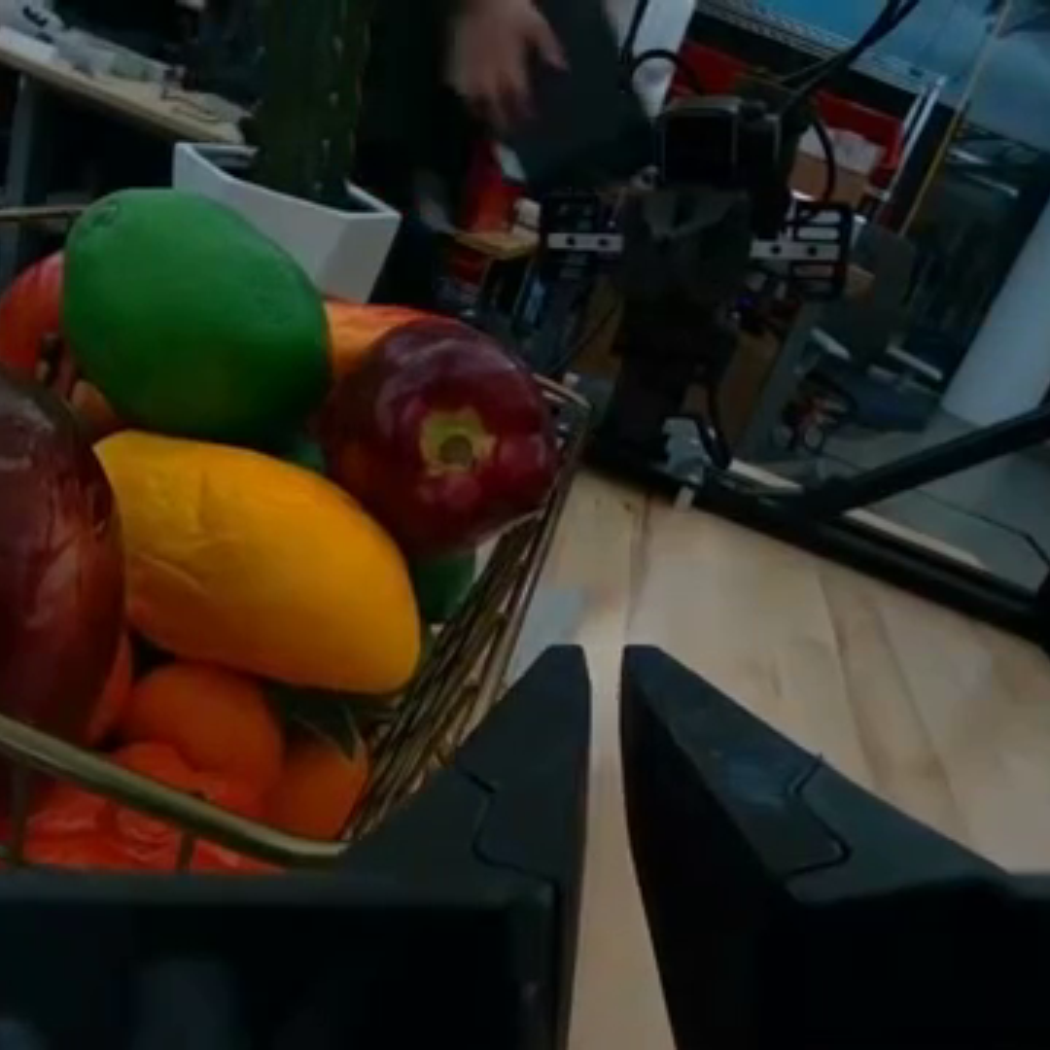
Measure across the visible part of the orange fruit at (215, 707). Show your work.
True size ≈ 2.3 cm
Edges: (194, 765), (228, 672)
Apparent size = √((228 − 194)² + (765 − 672)²) = 99 px
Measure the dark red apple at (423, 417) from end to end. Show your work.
True size ≈ 5.8 cm
Edges: (365, 359), (521, 516)
Apparent size = √((521 − 365)² + (516 − 359)²) = 221 px
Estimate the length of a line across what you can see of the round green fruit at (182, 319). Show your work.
True size ≈ 6.9 cm
Edges: (65, 319), (325, 319)
Apparent size = 325 − 65 = 260 px
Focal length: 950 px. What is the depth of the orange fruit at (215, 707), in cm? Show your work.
Distance = focal length × true size ÷ apparent size = 950 × 2.3 ÷ 99 = 22.1 cm
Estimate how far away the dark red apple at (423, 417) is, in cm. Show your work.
Distance = focal length × true size ÷ apparent size = 950 × 5.8 ÷ 221 = 24.9 cm
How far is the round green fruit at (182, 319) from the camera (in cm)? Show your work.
Distance = focal length × true size ÷ apparent size = 950 × 6.9 ÷ 260 = 25.2 cm
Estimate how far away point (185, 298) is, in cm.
24.9
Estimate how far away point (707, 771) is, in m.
0.07
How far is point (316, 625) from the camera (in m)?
0.22
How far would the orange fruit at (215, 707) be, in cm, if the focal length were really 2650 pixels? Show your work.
Distance = focal length × true size ÷ apparent size = 2650 × 2.3 ÷ 99 = 61.6 cm
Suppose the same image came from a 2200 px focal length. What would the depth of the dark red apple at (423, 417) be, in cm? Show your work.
Distance = focal length × true size ÷ apparent size = 2200 × 5.8 ÷ 221 = 57.7 cm
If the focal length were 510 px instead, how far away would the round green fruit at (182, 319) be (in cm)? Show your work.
Distance = focal length × true size ÷ apparent size = 510 × 6.9 ÷ 260 = 13.5 cm
